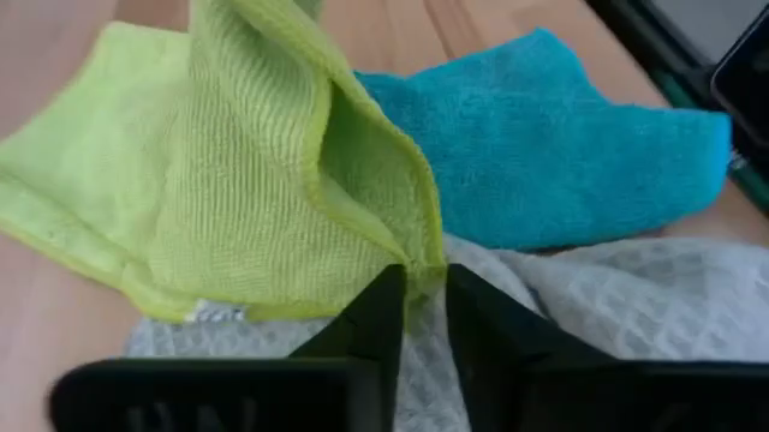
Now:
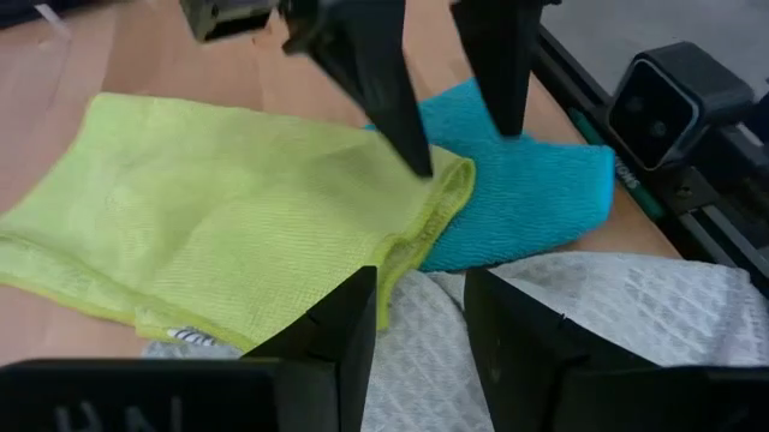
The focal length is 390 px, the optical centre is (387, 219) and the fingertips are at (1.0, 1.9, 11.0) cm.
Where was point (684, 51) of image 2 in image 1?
out of view
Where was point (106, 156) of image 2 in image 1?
[112, 90]
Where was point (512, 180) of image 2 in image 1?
[591, 148]
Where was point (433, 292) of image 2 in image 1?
[502, 272]
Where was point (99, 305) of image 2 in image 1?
[86, 263]
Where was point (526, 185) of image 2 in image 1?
[610, 154]
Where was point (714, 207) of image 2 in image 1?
out of view
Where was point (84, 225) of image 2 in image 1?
[82, 170]
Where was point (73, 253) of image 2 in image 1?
[66, 202]
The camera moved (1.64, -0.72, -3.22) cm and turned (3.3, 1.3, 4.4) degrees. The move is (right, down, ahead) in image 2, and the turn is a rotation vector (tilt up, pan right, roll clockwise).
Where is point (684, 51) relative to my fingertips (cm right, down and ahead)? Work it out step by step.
Same point in image 1: out of view, so can't triangulate
Depth by eye ~ 17.3 cm
Right of the camera ~ 13.3 cm
Down from the camera ~ -7.6 cm
From the fingertips = (right, down, depth) - fingertips = (13.3, -7.6, 17.3) - (1.0, 1.9, 11.0) = (12.3, -9.5, 6.3) cm
If I closed now, would that point be between the fingertips? no
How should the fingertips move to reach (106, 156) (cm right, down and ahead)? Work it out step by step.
Same point in image 1: (112, 90)
Lens distortion: small
Without the rotation = (112, 90) rotated by (-3.3, -1.3, -4.4) degrees = (95, 134)
Shift in y = 134 - 156 = -22 px
Pixels from centre = 134 - 219 = -85 px
Depth = (focal length * move down - pixels from centre * move ahead) / shift = (390 * (-0.72) - (-85) * (-3.22)) / (-22) = (-280.8 - 273.7) / (-22) = -554.5 / (-22) = 25.2 cm
Right of the camera ~ -18.4 cm
Down from the camera ~ -4.1 cm
From the fingertips = (right, down, depth) - fingertips = (-18.4, -4.1, 25.2) - (1.0, 1.9, 11.0) = (-19.4, -6.0, 14.2) cm
If I closed now, would that point be between the fingertips? no
